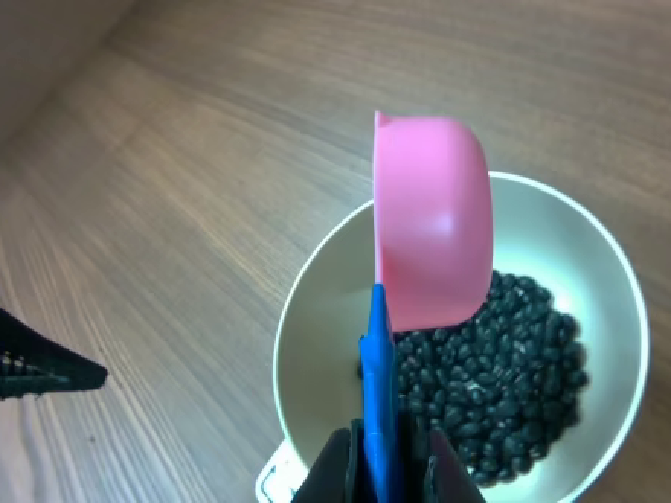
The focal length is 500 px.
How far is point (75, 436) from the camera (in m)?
0.416
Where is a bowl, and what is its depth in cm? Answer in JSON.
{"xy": [555, 246], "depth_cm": 24.3}
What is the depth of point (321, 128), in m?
0.454
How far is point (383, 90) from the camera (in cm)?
44.4
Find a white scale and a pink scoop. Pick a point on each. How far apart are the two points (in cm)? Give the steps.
White scale: at (281, 479), depth ≈ 30.8 cm
Pink scoop: at (433, 208), depth ≈ 13.1 cm
Difference across the image ≈ 16.7 cm
Depth difference = 30.8 - 13.1 = 17.7 cm
Distance = √(difference across the image² + depth difference²) = √(16.7² + 17.7²) = 24.3 cm
